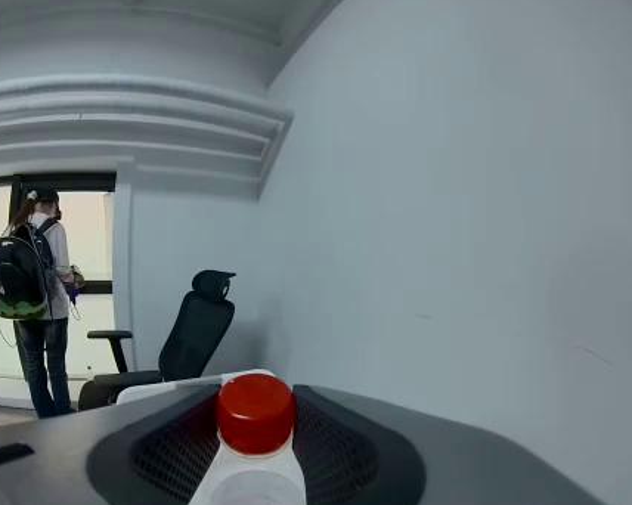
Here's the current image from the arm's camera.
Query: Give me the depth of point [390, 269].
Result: roughly 75.7 centimeters
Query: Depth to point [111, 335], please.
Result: roughly 78.0 centimeters
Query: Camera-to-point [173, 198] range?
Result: roughly 127.7 centimeters
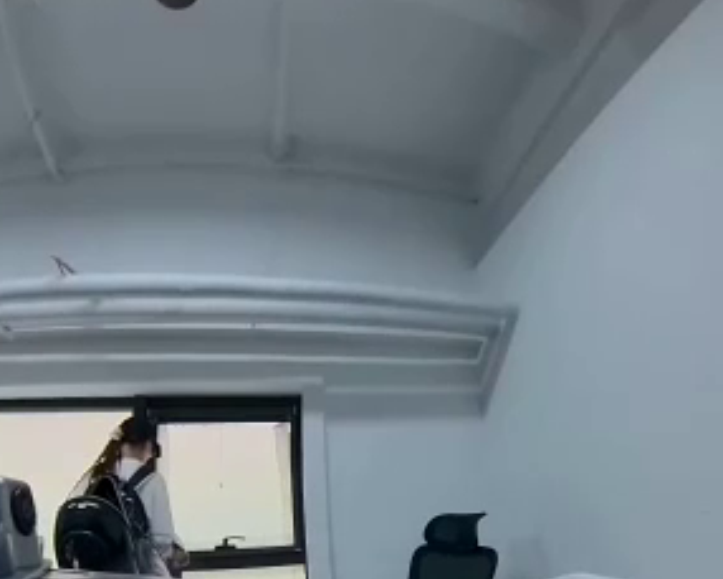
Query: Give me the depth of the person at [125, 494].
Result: roughly 173.1 centimeters
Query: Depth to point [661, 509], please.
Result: roughly 80.5 centimeters
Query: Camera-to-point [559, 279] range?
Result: roughly 154.2 centimeters
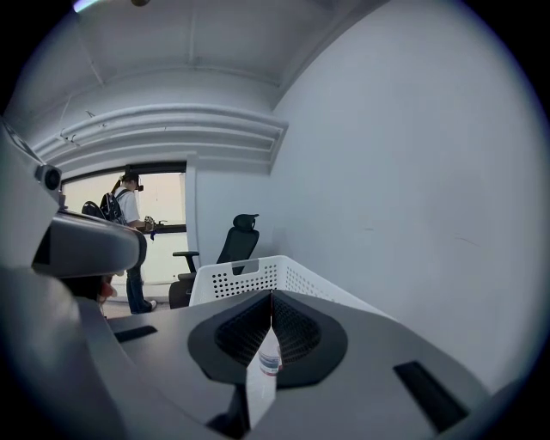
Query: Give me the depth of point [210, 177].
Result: roughly 136.9 centimeters
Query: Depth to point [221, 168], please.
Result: roughly 139.5 centimeters
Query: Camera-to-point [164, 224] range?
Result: roughly 141.3 centimeters
